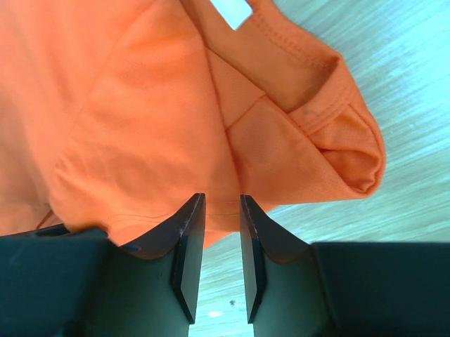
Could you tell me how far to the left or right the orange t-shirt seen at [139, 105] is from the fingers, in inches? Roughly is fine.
left 2 inches
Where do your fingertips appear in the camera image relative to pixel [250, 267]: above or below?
above
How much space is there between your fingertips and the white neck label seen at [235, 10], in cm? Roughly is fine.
~10 centimeters
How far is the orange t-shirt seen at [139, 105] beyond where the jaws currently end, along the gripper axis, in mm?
~56 millimeters
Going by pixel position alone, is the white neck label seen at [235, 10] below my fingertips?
no
